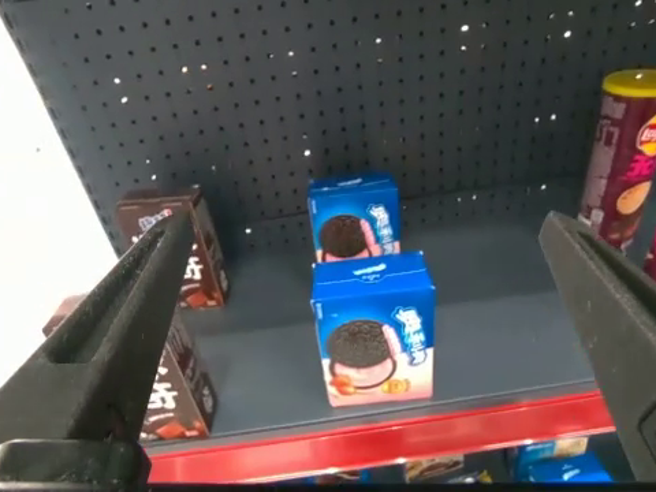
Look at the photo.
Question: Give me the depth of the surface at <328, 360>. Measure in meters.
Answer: Around 0.382 m.

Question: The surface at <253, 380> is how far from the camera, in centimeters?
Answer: Around 46.7 cm.

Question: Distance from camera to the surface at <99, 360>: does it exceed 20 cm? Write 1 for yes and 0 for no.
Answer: 0

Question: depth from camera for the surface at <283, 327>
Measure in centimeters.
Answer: Around 52.6 cm.

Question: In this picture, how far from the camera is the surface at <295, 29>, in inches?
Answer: Around 19.9 in.

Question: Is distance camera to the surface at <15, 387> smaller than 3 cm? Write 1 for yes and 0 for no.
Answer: 0

